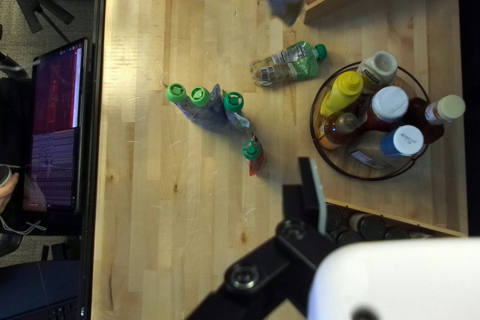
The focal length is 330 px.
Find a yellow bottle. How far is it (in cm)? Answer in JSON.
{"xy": [347, 85], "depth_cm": 52.3}
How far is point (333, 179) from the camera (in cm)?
67.9
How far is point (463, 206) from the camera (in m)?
0.676
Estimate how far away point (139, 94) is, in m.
0.690
